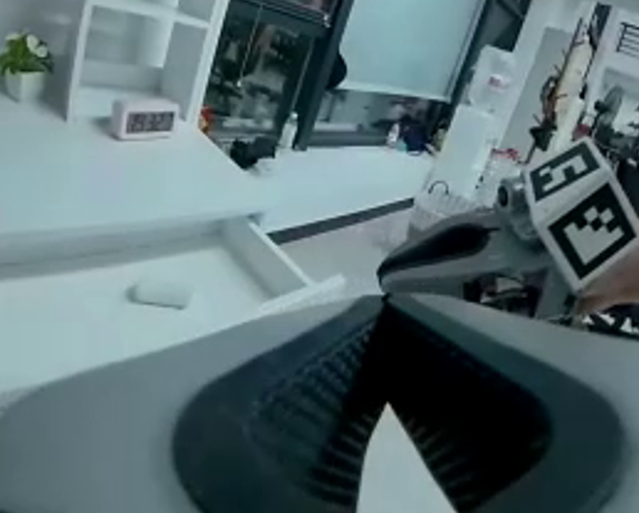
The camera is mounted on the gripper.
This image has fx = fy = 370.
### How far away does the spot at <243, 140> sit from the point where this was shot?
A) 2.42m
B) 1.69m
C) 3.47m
B

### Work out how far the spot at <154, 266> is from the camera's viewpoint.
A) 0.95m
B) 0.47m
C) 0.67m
C

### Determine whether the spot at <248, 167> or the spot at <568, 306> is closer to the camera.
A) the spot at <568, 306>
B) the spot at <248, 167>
A

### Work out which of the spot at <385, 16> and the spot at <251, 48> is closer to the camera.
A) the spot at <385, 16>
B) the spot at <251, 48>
B

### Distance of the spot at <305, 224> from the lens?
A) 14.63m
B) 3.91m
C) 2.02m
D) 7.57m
C

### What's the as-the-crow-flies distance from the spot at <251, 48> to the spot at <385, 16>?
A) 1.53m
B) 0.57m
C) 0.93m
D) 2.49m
C

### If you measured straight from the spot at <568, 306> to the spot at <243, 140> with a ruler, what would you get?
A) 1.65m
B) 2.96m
A

